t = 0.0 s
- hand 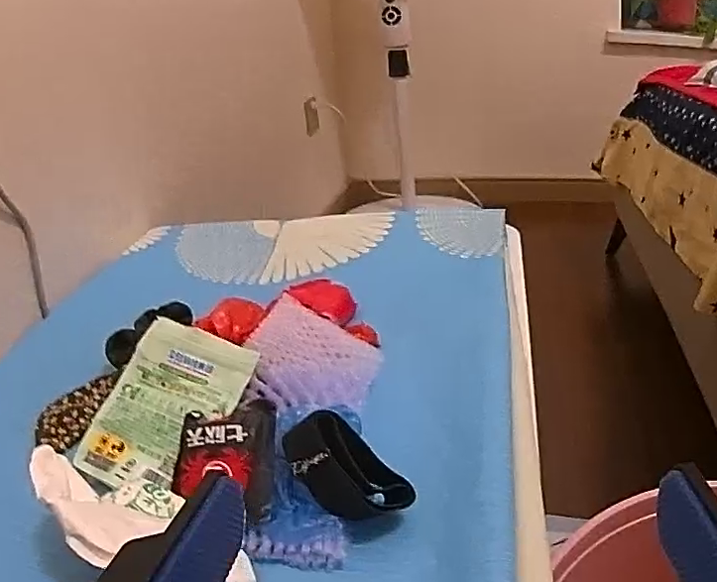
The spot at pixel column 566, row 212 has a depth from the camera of 159 centimeters.
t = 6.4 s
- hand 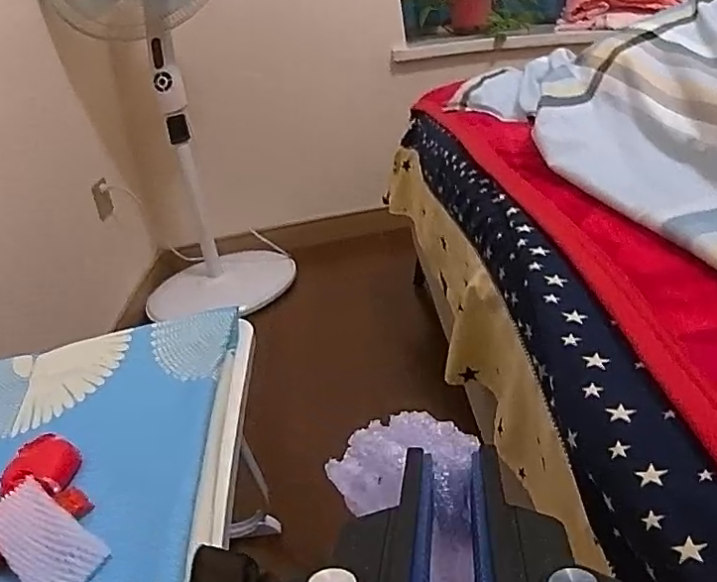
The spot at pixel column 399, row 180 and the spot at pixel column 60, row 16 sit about 84 centimeters from each other.
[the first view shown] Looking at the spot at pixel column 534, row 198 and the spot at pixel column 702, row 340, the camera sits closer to the spot at pixel column 702, row 340.
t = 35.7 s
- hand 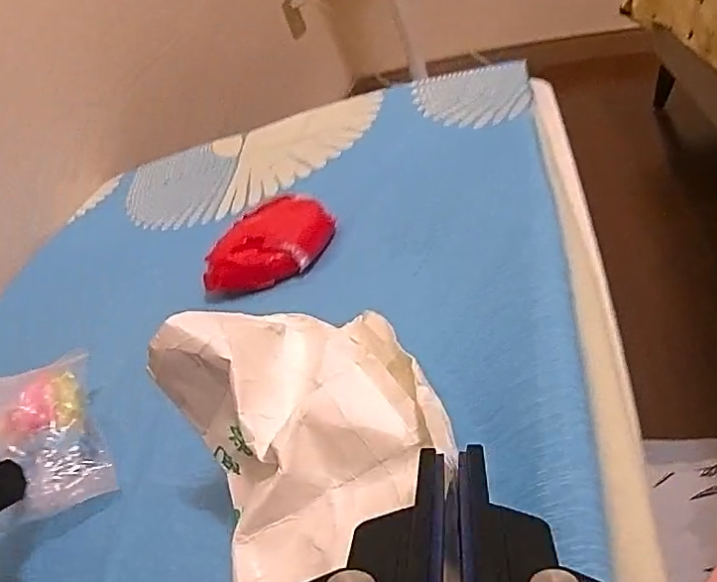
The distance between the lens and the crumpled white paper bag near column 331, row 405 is 15 centimeters.
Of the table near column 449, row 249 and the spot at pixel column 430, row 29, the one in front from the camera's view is the table near column 449, row 249.
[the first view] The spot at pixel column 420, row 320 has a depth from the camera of 49 centimeters.
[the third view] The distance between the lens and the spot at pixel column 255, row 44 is 105 centimeters.
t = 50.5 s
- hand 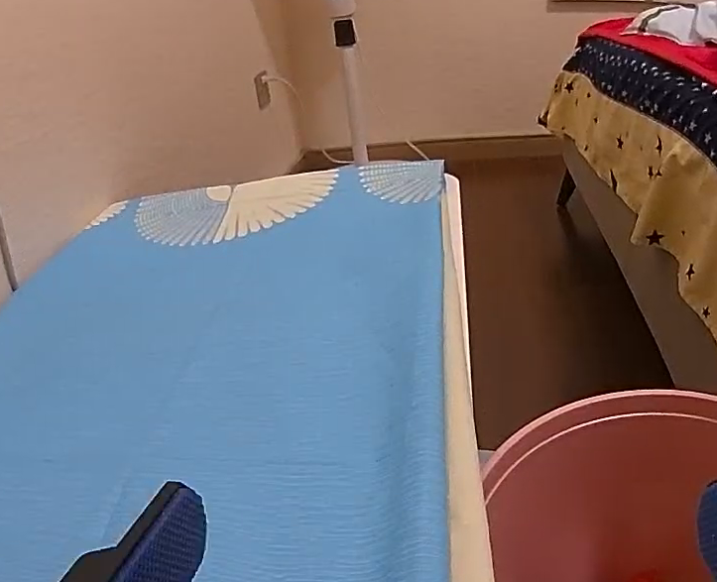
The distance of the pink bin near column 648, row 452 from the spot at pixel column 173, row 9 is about 101 centimeters.
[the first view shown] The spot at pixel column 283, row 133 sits 128 centimeters from the camera.
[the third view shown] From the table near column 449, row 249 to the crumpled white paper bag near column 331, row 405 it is 16 centimeters.
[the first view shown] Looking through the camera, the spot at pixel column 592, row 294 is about 121 centimeters away.
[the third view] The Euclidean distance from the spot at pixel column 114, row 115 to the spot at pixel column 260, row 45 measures 48 centimeters.
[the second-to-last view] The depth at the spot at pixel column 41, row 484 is 25 centimeters.
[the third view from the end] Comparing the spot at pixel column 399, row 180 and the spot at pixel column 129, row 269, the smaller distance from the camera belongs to the spot at pixel column 399, row 180.
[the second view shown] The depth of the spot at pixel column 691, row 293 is 30 centimeters.
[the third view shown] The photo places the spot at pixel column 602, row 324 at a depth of 22 centimeters.
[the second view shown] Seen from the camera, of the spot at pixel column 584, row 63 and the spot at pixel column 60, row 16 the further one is the spot at pixel column 60, row 16.
